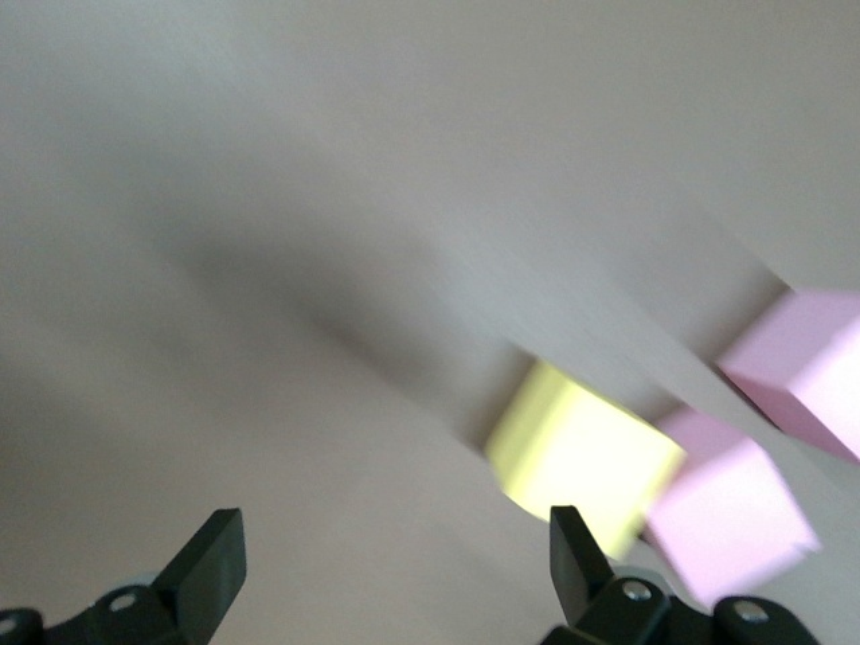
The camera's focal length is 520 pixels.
1. which way to nudge the arm for the pink block at (796,362), left or right
Return JSON.
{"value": "right"}
2. How far away does the yellow block at (562,449) sit from the point where this was shot (mm)? Roughly is fine. Return JSON.
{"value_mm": 245}
3. how far sideways is the yellow block at (562,449) from the tool tip
Measure in mm. Roughly is fine. Return JSON. Use signs: + is right.
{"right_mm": 72}
4. Up or down, in the image from the gripper's camera, to point the fingers at the pink block at (796,362)? Return JSON.
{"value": "up"}
5. What's the distance from my viewpoint to the pink block at (796,362) (mm)? Roughly is fine. Return JSON.
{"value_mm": 250}
